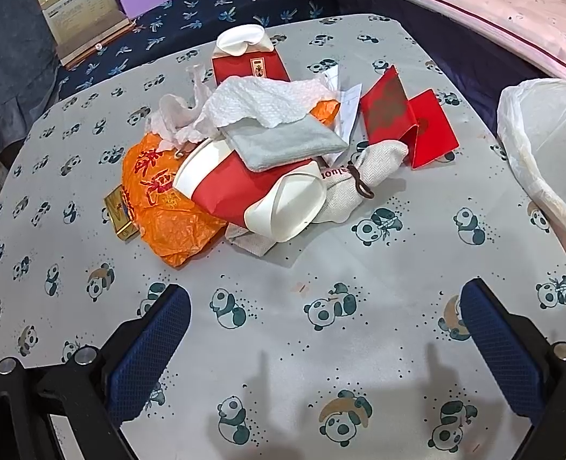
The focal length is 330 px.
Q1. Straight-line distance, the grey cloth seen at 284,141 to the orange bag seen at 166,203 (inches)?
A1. approx 4.4 in

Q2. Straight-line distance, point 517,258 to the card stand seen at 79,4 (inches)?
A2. approx 42.0 in

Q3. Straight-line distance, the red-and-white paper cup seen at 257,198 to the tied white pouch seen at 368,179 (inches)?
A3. approx 3.1 in

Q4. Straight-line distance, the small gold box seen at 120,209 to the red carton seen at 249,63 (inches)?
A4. approx 7.5 in

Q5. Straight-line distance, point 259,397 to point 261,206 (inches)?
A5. approx 4.9 in

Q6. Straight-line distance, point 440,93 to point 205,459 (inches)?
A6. approx 15.7 in

